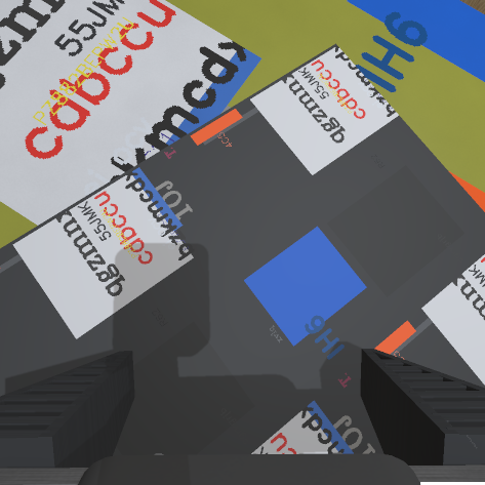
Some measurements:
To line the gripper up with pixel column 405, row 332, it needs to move 6.5 centimetres to the right.
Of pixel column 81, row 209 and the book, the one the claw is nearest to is the book.
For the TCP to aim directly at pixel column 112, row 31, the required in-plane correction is 6.9 centimetres to the left and 14.0 centimetres up.
